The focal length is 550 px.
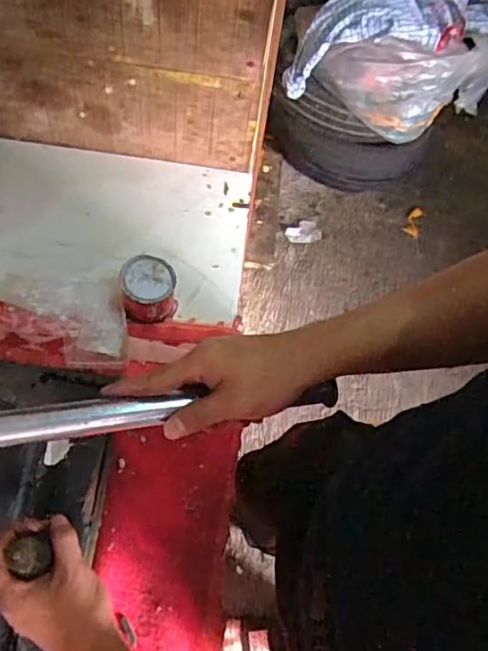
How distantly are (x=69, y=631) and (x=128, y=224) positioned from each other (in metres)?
0.569

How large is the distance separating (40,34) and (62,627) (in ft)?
2.316

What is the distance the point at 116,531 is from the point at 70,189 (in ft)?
1.677

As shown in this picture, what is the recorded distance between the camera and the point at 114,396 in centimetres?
41.2

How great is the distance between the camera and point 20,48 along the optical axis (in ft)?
2.428

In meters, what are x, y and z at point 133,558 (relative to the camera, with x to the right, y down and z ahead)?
(-0.124, 0.252, 0.604)

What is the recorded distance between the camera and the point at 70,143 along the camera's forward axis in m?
0.878

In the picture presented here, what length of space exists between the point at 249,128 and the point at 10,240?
400mm

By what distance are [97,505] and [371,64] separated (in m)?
1.245

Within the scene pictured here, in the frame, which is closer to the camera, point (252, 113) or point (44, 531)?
point (44, 531)

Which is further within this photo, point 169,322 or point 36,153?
point 36,153

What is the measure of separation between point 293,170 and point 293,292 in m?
0.447

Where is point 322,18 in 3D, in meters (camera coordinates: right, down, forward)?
(0.191, -0.777, 1.382)

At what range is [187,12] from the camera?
2.210ft

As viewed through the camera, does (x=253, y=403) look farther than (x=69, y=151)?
No

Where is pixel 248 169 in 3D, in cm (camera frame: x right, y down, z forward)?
(0.3, -25.6, 89.5)

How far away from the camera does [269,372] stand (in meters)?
0.404

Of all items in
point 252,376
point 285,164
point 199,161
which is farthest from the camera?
point 285,164

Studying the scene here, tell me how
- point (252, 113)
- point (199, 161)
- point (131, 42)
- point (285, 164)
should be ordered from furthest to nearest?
point (285, 164)
point (199, 161)
point (252, 113)
point (131, 42)

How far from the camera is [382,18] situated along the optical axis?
1.293 m

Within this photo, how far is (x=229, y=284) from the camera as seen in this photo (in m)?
0.811

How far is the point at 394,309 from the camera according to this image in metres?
0.420

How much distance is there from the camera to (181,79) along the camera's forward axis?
76.2 cm
